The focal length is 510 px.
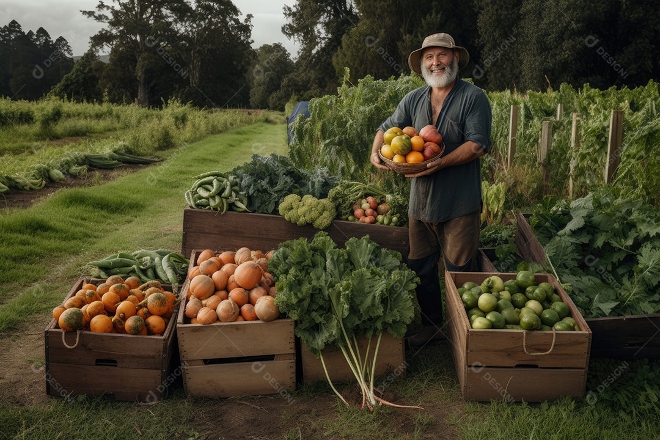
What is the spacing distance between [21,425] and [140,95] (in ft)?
152

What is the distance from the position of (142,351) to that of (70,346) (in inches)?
19.7

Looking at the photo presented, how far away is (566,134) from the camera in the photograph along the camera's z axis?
32.1 ft

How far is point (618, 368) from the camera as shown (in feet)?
12.5

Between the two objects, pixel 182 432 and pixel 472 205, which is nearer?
pixel 182 432

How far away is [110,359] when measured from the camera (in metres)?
3.63

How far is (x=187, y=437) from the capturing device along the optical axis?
334cm

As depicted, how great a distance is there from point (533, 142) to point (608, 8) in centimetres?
2790

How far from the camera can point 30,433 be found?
327 centimetres

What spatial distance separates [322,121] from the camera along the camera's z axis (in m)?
8.05

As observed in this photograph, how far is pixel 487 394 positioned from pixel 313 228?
8.78ft

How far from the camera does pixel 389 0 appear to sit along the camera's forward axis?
41375mm

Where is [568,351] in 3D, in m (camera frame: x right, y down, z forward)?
(1.62, 0.89, 3.45)

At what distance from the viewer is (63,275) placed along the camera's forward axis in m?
6.29

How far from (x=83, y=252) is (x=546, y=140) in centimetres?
795

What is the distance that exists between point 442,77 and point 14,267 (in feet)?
18.4

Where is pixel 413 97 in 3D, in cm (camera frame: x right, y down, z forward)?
(74, -109, 452)

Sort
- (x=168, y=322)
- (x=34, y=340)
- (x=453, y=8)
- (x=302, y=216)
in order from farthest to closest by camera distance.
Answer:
(x=453, y=8) → (x=302, y=216) → (x=34, y=340) → (x=168, y=322)

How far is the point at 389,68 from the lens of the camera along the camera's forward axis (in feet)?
138

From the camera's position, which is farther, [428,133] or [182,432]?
[428,133]

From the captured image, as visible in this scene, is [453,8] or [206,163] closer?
[206,163]

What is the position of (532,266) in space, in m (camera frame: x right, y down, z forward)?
(1.76, 0.41, 4.43)

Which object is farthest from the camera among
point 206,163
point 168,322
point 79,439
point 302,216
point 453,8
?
point 453,8
